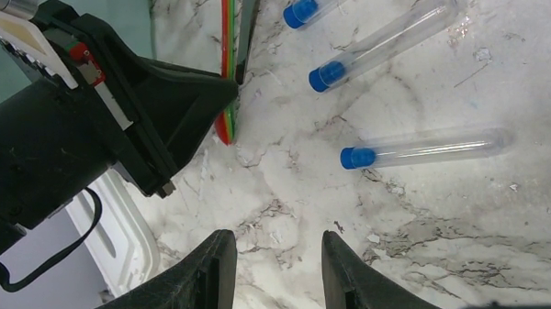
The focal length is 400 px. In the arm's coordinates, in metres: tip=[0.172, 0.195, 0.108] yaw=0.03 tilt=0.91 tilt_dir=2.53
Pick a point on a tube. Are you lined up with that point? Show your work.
Tube: at (411, 28)
Spot straight below the gripper: (411, 176)
Offset right in the image ~ -0.005 m
Offset up in the image ~ 0.073 m
Image right, in the arm's axes = (cos(yaw), sin(yaw)) = (cos(0.03), sin(0.03)) = (1.000, 0.030)
Image up, in the arm's axes = (-sin(yaw), cos(yaw)) = (-0.030, 1.000)
Move = offset right * image right + offset up * image up = -0.005 * (1.000, 0.030) + 0.073 * (-0.030, 1.000) = (-0.007, 0.073) m
New position = tip + move = (0.172, 0.195) + (-0.007, 0.073) = (0.165, 0.268) m
Length of the move = sqrt((-0.007)**2 + 0.073**2) = 0.073 m
Lined up (within 0.02 m)? 0.073 >= 0.02, so no
